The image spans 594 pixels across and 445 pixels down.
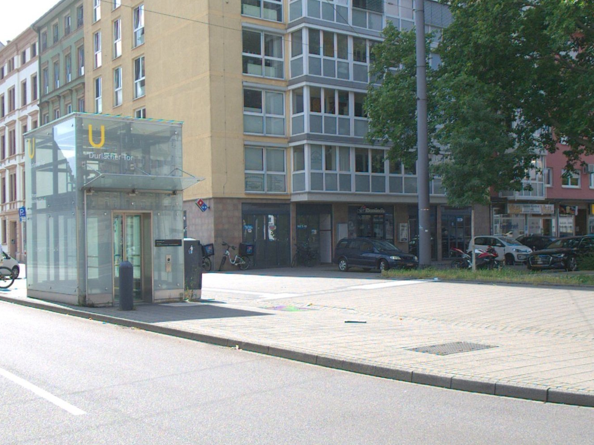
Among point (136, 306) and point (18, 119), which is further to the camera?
point (18, 119)

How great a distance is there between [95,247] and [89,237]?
26 cm

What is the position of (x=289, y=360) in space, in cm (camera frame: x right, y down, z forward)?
(-10, 176, 965)

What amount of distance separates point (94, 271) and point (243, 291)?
5.60m

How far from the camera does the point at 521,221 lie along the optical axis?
48.1 metres

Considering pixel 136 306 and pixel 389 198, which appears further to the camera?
pixel 389 198

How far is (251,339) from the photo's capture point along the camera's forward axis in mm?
10964

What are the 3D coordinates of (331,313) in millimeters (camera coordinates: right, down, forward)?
(740, 1857, 15500)

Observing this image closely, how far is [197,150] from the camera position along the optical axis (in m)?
34.4

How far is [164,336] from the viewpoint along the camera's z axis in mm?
12196

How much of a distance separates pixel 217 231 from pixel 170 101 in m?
7.42

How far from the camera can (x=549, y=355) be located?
9.63 meters

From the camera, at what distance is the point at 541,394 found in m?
7.29

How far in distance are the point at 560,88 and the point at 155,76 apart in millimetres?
19945

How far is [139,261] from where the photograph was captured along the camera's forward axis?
17816 mm

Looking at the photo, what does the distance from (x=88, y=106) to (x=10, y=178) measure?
17.7 m

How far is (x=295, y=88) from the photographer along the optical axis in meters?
35.7

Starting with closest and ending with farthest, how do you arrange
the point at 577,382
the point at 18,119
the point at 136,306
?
1. the point at 577,382
2. the point at 136,306
3. the point at 18,119

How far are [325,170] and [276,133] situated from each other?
3.06 meters

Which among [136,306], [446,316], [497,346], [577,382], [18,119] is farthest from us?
[18,119]

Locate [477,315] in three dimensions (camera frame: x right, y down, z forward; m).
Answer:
(3.54, 1.74, 14.28)

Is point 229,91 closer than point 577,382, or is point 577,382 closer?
point 577,382

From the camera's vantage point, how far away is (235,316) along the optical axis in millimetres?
14523
